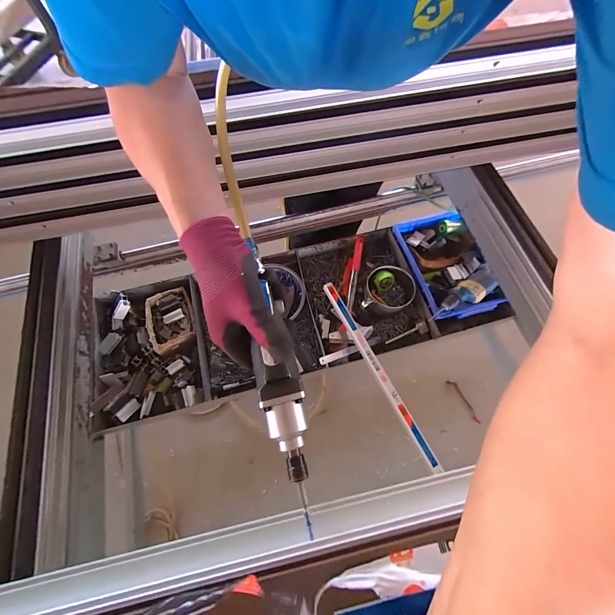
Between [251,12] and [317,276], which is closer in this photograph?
[251,12]

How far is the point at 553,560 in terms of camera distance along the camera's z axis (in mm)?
127

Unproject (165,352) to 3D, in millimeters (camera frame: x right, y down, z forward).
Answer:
(-412, 130, 834)

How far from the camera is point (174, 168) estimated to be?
30.5cm

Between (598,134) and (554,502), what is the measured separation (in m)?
0.165

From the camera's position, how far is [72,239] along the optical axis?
0.689 metres

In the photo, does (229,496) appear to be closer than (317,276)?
No

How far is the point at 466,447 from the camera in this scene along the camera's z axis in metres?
1.224

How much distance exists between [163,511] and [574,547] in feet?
4.679

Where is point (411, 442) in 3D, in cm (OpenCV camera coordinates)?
(45.3, 58.7, 124.6)

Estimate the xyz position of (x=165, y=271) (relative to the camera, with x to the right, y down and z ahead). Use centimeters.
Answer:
(-46.9, -11.8, 94.4)

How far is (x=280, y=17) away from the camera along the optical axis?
21.1 cm

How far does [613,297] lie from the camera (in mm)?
133

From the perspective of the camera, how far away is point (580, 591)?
0.121 meters

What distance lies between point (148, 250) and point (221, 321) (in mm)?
658

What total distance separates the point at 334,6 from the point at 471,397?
4.843ft

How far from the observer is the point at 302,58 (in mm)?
256

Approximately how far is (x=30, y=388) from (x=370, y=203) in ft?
2.915

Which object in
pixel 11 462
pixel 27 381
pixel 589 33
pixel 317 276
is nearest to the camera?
pixel 589 33

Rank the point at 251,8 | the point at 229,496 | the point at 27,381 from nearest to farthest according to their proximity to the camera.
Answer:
the point at 251,8, the point at 27,381, the point at 229,496

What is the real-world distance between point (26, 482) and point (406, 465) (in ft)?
3.959

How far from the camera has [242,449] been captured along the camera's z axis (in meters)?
1.250

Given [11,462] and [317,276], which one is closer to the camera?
[11,462]
